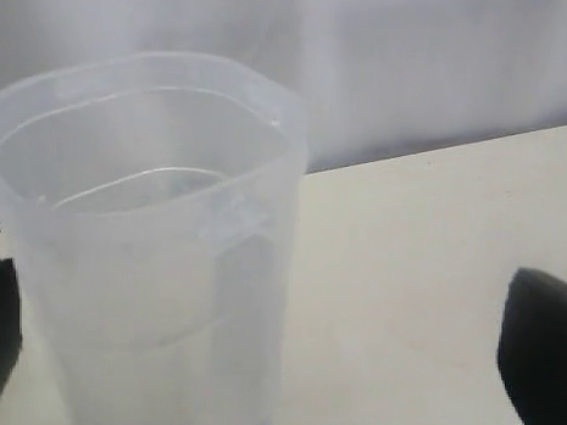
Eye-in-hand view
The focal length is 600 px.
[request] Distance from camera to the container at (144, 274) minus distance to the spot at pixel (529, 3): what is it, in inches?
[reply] -11.7
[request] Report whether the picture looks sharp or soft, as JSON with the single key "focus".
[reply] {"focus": "soft"}
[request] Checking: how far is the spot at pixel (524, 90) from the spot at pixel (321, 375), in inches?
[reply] 11.9
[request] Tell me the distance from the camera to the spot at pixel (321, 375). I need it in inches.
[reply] 11.6
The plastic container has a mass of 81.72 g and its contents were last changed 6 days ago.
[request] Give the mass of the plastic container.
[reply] 81.72 g
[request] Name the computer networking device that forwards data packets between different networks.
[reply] A router
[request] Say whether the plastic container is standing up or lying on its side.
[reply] Standing upright
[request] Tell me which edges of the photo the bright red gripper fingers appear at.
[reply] The gripper fingers are black, not red, and they appear at the left and right edges.
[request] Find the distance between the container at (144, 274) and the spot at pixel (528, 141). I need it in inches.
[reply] 16.8
